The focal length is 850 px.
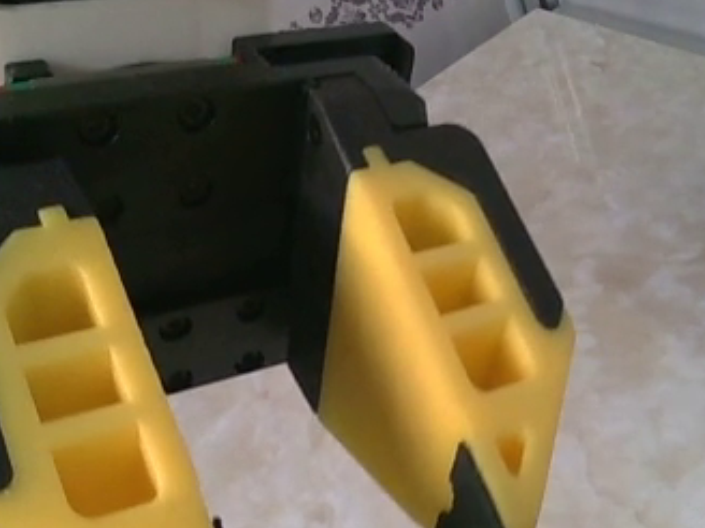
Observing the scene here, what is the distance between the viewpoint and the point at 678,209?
55.9 cm

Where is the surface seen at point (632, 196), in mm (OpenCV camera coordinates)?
(192, -46, 587)

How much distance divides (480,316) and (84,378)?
0.06 metres

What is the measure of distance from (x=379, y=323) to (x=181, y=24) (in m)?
0.06

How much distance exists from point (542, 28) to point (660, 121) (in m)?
0.22

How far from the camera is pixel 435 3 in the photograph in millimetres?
855

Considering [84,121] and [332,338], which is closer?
[84,121]

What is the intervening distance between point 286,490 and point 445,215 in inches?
16.08

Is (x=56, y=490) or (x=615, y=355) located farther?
(x=615, y=355)

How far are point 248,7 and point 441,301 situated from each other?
0.06 metres

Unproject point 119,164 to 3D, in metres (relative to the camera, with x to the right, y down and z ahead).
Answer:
(-0.038, -0.016, 0.137)

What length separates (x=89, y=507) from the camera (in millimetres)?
103

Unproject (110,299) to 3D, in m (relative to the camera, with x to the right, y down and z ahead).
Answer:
(-0.032, 0.005, 0.109)

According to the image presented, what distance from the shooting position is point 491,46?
826 mm

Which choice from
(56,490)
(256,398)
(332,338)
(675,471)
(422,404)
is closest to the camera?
(56,490)

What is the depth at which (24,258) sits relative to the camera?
0.11m

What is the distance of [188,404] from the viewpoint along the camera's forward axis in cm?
60.9

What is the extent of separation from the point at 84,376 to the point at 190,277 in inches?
2.14

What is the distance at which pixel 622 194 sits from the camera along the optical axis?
0.59 metres

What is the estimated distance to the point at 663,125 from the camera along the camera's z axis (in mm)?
630

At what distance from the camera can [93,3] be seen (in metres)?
0.14

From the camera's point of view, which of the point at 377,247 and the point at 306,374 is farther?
the point at 306,374

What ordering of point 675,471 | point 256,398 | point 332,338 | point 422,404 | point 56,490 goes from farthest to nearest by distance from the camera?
point 256,398
point 675,471
point 332,338
point 422,404
point 56,490
